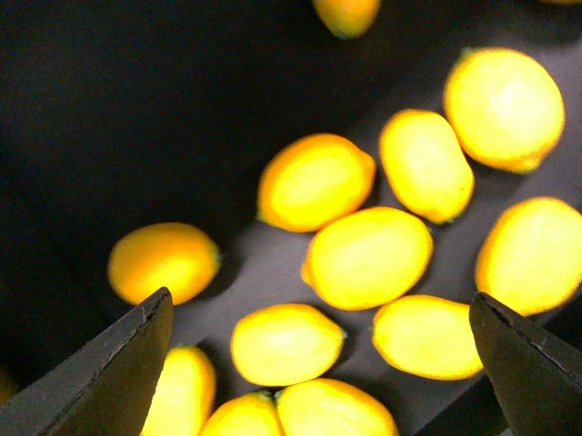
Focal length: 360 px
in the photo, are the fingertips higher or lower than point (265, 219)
lower
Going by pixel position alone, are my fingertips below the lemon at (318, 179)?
yes
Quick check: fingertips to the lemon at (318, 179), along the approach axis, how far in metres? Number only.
0.139
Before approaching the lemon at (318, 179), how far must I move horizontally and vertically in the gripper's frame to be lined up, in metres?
right by 0.009, then down by 0.023
